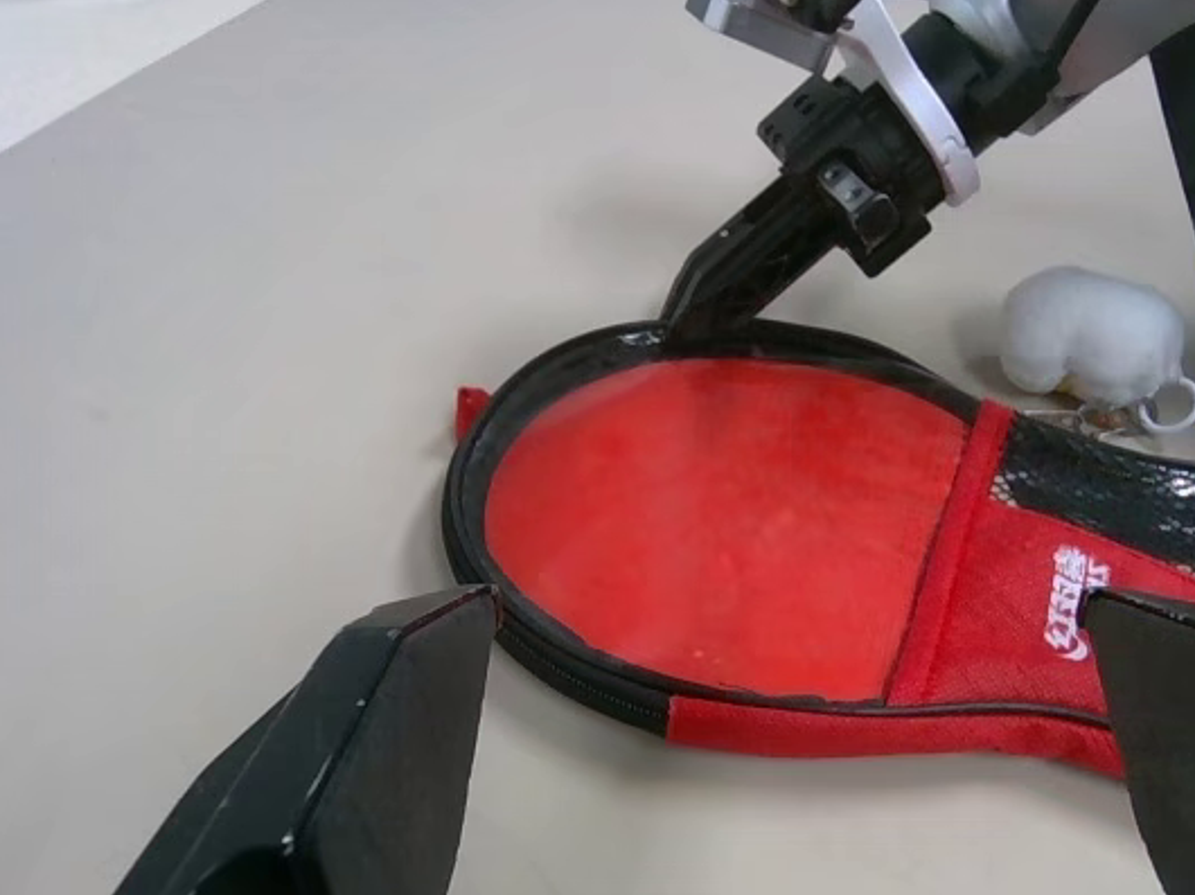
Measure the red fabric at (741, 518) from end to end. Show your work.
Actual span ≈ 13.2 cm
Edges: (512, 445), (919, 576)
Apparent span = √((919 - 512)² + (576 - 445)²) = 428 px
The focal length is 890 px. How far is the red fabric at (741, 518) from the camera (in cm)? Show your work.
Depth = focal length · actual span / apparent span = 890 · 13.2 / 428 = 27.4 cm
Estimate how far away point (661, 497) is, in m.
0.273
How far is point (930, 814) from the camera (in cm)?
21.7
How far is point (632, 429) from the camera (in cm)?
29.0
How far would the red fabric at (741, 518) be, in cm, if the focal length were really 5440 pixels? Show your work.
Depth = focal length · actual span / apparent span = 5440 · 13.2 / 428 = 167.8 cm
